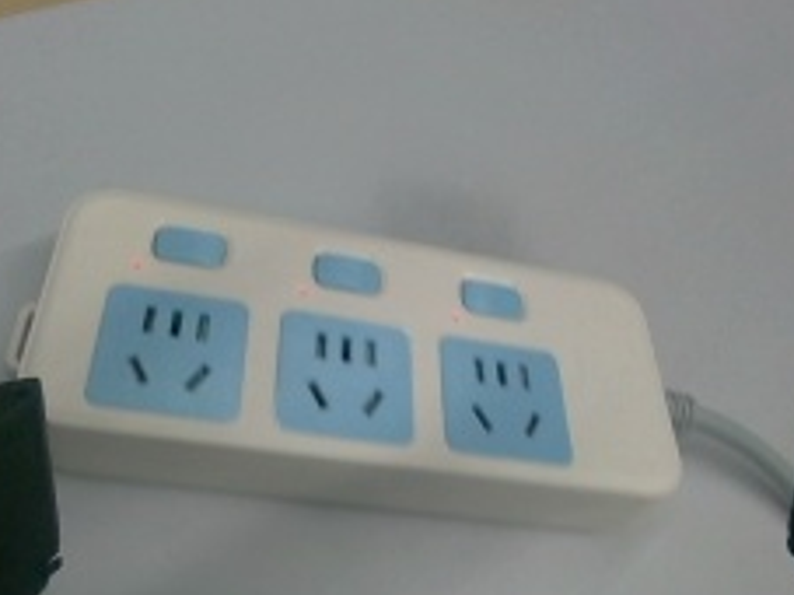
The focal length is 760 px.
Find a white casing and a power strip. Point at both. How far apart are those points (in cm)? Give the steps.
White casing: at (246, 456), depth ≈ 17.8 cm
Power strip: at (274, 358), depth ≈ 18.7 cm
Gap in the image plane ≈ 2.4 cm
Depth gap = 18.7 - 17.8 = 0.9 cm
Total distance = √(gap in the image plane² + depth gap²) = √(2.4² + 0.9²) = 2.6 cm
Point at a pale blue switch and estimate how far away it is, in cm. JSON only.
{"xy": [190, 246], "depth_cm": 19.8}
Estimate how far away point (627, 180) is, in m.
0.311
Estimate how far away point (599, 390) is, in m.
0.210
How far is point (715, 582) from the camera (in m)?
0.221
